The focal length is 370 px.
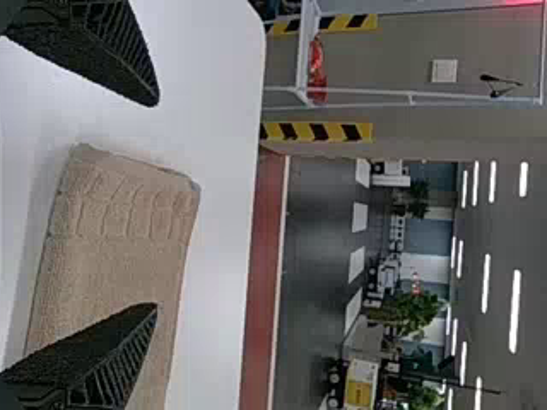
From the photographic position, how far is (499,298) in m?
6.397

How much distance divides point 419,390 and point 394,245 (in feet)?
16.464

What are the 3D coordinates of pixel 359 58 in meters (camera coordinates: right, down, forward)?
(0.487, -0.823, 2.039)

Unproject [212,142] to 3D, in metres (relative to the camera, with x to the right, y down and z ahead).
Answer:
(-0.077, -0.081, 0.487)

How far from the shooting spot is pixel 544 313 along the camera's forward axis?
424.4 cm

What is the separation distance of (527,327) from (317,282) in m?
3.136

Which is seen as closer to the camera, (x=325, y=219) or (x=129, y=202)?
(x=129, y=202)

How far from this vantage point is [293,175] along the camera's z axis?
338.0cm

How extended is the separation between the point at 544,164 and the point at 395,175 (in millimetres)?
4202

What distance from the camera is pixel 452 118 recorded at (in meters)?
1.838

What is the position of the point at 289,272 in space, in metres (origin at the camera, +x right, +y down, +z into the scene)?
(0.161, 0.638, 3.507)

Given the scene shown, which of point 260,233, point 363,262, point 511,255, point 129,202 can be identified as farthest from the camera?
point 363,262

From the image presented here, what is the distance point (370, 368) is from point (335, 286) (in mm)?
1277

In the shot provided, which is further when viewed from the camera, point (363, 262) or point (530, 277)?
point (363, 262)

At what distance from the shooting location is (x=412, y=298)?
8904mm

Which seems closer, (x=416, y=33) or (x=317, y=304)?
(x=416, y=33)

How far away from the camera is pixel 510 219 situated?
20.051 feet

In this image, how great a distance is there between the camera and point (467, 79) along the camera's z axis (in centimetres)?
182.5

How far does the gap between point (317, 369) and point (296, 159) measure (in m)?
2.921

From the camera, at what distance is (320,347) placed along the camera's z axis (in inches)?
191.07

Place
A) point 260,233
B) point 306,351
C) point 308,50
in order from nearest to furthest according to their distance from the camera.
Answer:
point 308,50 → point 260,233 → point 306,351

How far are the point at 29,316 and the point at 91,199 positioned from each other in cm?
9.5

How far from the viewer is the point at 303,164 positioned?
11.966ft
